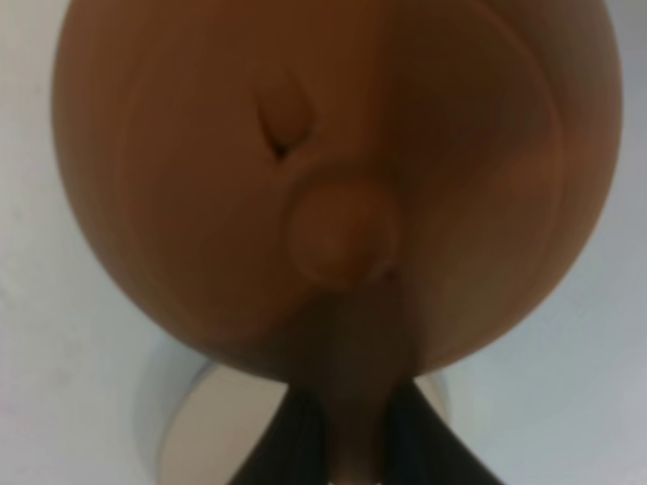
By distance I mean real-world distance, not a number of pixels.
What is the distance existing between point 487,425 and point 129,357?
5.74 inches

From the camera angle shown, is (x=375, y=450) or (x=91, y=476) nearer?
(x=375, y=450)

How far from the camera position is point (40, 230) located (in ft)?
0.655

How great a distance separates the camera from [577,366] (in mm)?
263

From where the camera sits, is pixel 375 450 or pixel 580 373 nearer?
pixel 375 450

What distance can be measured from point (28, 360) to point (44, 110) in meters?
0.083

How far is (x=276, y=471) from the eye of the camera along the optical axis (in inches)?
3.31

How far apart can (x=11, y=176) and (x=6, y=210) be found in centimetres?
1.1

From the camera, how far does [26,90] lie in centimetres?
18.8

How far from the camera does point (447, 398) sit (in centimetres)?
25.3

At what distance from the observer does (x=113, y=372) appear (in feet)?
0.715

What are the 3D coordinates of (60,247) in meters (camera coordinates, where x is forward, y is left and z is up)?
(0.202, 0.084, -0.002)

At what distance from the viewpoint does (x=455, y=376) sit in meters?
0.251

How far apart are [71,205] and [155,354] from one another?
63mm

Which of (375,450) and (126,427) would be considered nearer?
(375,450)

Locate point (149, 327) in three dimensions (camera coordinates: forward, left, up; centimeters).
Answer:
(21.6, 6.0, -2.9)

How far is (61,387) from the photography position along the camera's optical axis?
215mm
